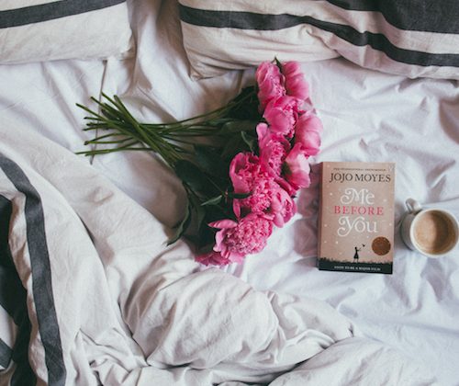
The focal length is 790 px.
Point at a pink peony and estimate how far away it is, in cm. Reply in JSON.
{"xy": [241, 236], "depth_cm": 131.5}
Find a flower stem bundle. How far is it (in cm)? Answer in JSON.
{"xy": [228, 160], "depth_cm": 136.9}
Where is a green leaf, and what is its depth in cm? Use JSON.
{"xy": [181, 225], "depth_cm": 139.0}
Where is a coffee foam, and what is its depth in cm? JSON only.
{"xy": [434, 232], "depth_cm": 144.4}
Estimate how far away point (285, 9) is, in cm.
137.1
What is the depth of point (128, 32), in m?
1.46
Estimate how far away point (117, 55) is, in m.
1.49
